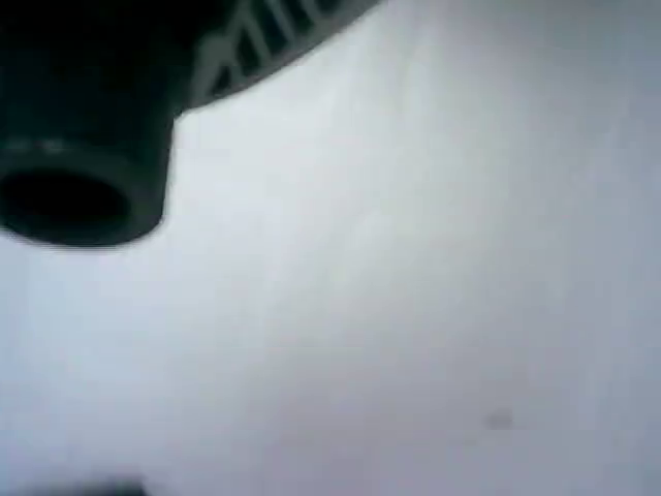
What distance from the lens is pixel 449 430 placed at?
26.3 cm

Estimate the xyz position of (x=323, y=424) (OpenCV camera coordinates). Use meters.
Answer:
(0.000, 0.099, 0.255)

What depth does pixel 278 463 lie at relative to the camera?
9.86 inches

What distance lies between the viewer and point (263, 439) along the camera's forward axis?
0.822 feet

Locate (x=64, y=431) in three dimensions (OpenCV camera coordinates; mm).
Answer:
(-132, 97, 240)

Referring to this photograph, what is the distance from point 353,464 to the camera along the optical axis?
0.836 feet

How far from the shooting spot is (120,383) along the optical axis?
0.244 m

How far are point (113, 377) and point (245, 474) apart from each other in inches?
3.37

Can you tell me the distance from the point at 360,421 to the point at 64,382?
0.512ft

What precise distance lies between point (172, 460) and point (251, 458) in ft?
0.132

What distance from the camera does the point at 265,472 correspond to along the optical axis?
0.818 feet

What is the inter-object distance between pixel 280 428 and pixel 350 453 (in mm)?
41

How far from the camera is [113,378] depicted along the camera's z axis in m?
0.244

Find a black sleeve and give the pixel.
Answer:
(76, 195)

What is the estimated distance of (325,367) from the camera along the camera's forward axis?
25.9 cm
